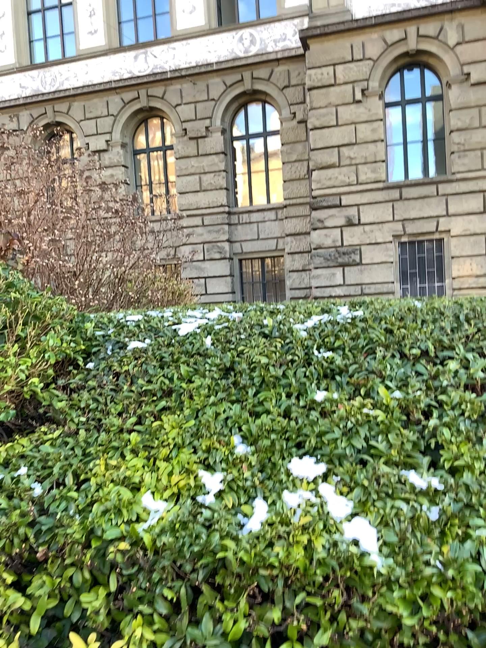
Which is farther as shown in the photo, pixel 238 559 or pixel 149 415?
pixel 149 415

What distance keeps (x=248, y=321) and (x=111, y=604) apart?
176 centimetres

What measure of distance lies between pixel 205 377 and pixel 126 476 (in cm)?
66

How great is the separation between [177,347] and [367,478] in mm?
1347

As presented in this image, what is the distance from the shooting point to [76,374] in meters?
2.89

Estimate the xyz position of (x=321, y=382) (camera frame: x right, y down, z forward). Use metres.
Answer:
(0.39, 0.32, 2.61)

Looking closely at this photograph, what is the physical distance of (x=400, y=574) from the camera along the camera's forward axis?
1757 millimetres

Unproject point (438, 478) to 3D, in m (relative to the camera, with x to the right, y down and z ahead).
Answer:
(0.73, 0.60, 2.00)

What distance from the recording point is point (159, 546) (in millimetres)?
2004

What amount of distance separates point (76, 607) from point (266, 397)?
116 cm

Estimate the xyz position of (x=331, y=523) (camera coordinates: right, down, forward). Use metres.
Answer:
(0.32, 0.75, 1.94)

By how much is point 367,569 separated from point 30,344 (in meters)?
2.12

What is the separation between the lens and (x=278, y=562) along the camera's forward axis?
6.10ft

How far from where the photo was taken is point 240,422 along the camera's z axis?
7.98 feet

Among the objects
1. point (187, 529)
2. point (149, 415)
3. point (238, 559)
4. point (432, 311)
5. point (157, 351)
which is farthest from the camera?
point (432, 311)

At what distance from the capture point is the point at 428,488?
77.9 inches

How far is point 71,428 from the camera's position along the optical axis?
102 inches

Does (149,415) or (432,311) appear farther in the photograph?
(432,311)

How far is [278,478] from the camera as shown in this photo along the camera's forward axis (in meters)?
2.15

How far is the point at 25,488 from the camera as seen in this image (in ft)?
7.62

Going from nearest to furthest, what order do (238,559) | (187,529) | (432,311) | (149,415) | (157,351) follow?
1. (238,559)
2. (187,529)
3. (149,415)
4. (157,351)
5. (432,311)

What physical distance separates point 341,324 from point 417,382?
67cm
